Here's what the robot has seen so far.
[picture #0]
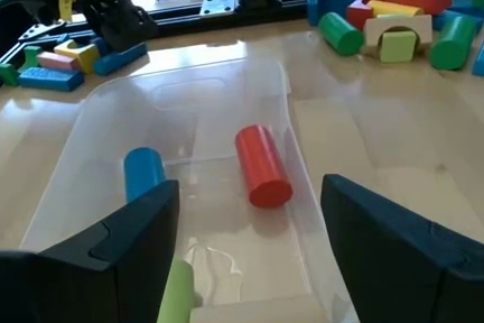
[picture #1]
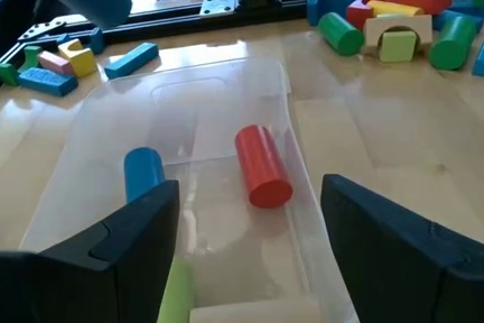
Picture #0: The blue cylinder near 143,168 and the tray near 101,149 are 3.9 inches apart.
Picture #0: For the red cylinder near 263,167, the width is 1.1 inches.
